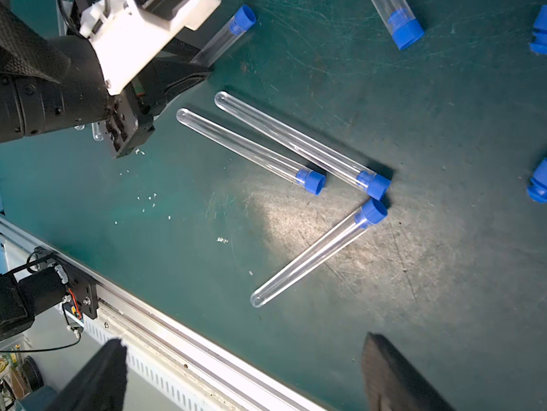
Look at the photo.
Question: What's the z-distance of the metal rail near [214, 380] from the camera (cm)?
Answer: Roughly 40.3 cm

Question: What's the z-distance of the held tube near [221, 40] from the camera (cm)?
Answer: Roughly 27.0 cm

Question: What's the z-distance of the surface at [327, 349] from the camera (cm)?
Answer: Roughly 30.7 cm

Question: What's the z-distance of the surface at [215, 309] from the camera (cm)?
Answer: Roughly 37.2 cm

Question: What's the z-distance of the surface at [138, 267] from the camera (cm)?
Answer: Roughly 43.2 cm

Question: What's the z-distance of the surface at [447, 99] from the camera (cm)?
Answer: Roughly 20.8 cm

